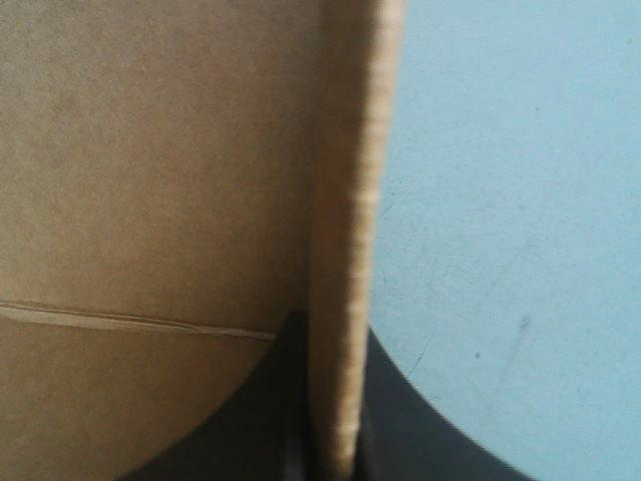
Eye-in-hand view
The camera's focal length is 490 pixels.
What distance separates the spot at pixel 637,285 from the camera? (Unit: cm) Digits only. 32.9
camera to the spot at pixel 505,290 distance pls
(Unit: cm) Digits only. 32.2
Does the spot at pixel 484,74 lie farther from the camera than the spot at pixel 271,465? yes
